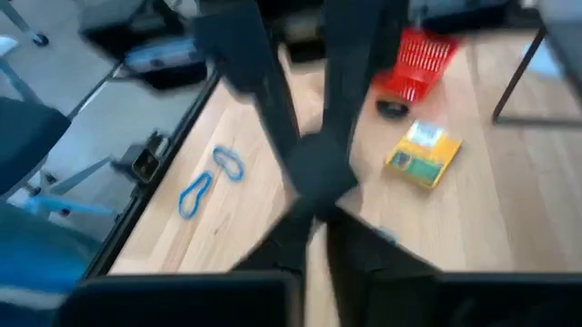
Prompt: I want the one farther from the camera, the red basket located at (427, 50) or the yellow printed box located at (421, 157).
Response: The red basket.

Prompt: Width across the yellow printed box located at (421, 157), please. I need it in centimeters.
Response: Roughly 7.2 cm.

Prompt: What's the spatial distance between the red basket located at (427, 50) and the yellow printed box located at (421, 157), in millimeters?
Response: Roughly 224 mm.

